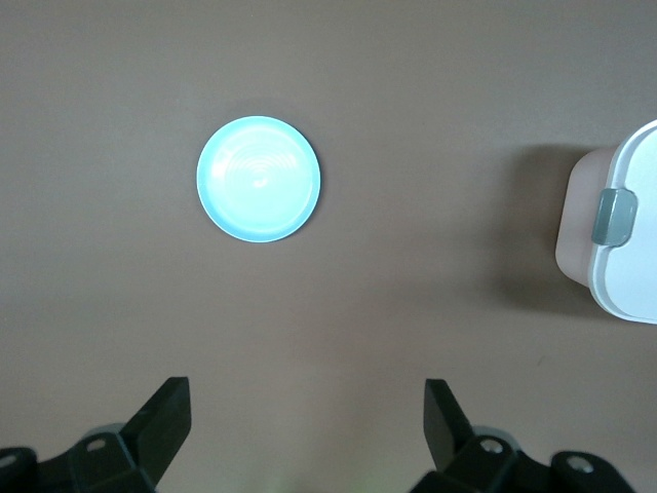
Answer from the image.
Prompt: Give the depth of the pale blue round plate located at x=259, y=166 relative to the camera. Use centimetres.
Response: Roughly 59.7 cm.

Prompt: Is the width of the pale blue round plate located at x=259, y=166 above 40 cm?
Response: no

